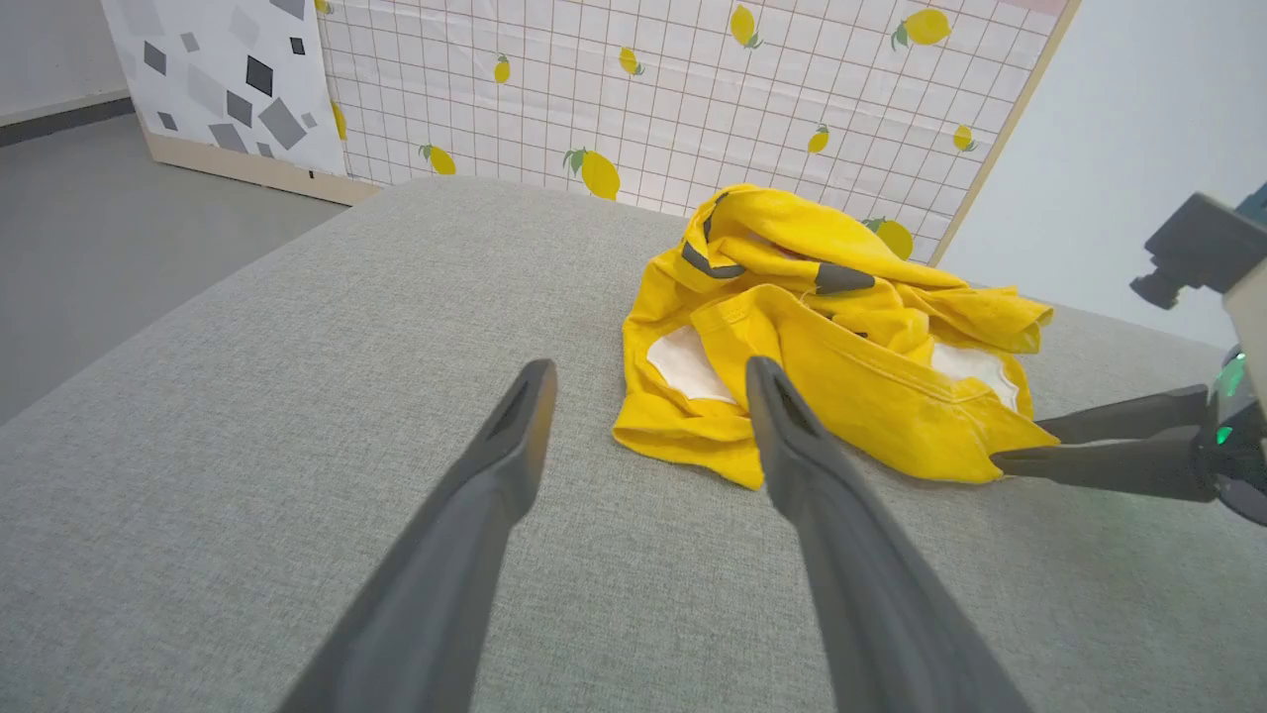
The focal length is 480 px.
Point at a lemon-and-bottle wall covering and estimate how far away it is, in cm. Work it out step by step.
Position in the image: (639, 102)
Edge pixels: (344, 131), (999, 131)
Size in pixels = 999 - 344 = 655 px
Real size ≈ 122.3 cm
Depth = focal length × real size / size in pixels = 480 × 122.3 / 655 = 89.6 cm
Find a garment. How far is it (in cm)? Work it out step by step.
Position in the image: (780, 285)
Edge pixels: (636, 298), (1035, 424)
Size in pixels = √((1035 - 636)² + (424 - 298)²) = 418 px
Real size ≈ 20.8 cm
Depth = focal length × real size / size in pixels = 480 × 20.8 / 418 = 23.9 cm
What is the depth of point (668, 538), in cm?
19.1
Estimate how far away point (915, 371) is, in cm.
21.2
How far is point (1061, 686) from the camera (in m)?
0.167
